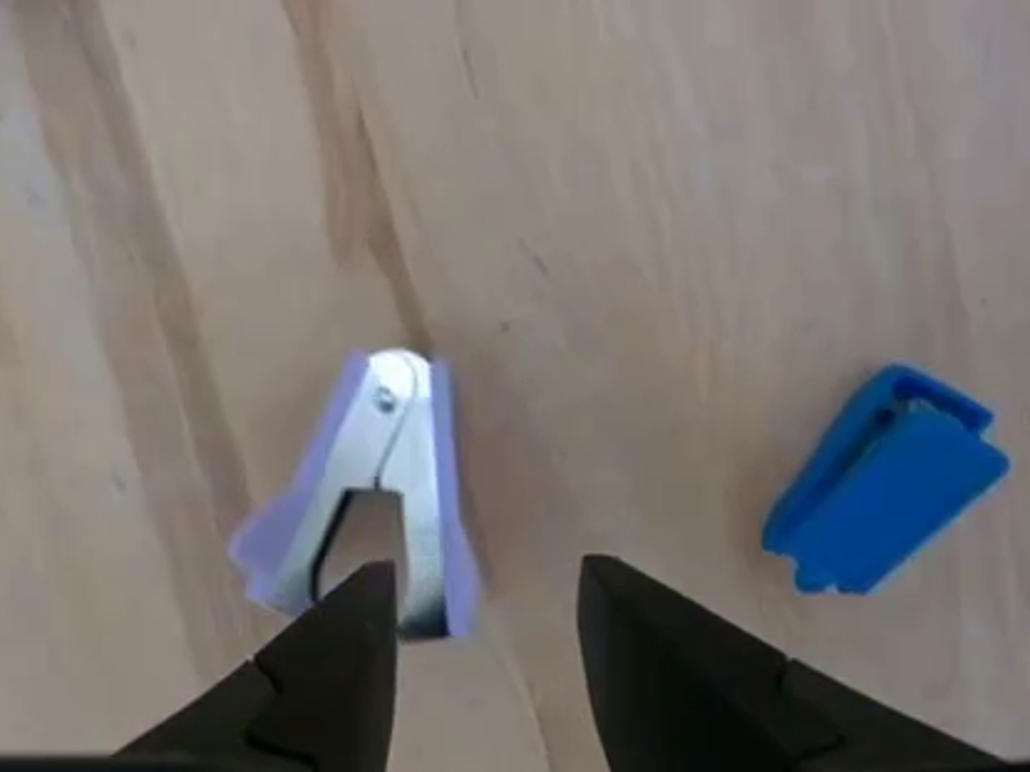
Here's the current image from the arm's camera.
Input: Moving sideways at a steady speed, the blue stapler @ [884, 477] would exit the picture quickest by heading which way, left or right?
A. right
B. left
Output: A
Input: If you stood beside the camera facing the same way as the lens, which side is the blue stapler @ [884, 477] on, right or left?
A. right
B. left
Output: A
